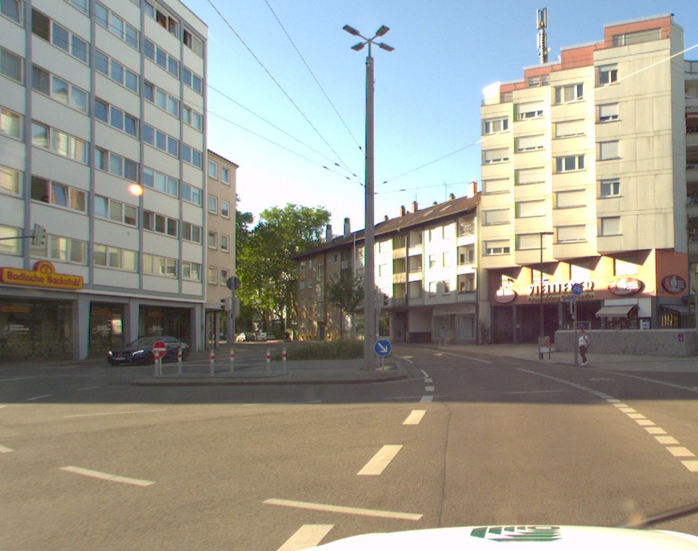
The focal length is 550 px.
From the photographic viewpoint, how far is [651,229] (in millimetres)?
34560

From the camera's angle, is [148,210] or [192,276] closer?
[148,210]

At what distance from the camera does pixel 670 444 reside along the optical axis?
632 cm

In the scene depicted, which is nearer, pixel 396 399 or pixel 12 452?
pixel 12 452

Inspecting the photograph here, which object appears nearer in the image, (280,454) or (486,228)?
(280,454)

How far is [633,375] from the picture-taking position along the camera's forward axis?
1885 cm

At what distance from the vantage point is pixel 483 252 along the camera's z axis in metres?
48.8

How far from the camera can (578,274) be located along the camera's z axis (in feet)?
134

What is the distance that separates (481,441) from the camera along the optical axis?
732cm

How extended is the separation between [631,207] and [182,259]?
32.4 m

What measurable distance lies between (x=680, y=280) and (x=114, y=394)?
35038 millimetres

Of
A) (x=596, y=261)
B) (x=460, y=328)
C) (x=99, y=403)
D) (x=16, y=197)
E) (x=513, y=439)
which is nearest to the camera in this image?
(x=513, y=439)

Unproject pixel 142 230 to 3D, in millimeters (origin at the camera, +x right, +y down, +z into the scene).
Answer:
(-12308, -2726, 40927)

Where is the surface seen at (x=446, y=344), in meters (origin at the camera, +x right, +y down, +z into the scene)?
(9.61, 6.58, 52.50)

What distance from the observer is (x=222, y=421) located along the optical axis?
1032 cm

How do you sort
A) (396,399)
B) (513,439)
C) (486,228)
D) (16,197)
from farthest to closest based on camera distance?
1. (486,228)
2. (16,197)
3. (396,399)
4. (513,439)

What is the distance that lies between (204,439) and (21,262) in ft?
90.9

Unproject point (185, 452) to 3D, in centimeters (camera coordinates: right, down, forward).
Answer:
(-194, 225, 773)

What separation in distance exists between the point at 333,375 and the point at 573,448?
16.3 m

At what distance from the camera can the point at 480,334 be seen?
4945 centimetres

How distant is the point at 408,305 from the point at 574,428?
53.5 m

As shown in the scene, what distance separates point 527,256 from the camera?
4409cm

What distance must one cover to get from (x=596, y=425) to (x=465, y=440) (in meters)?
2.36
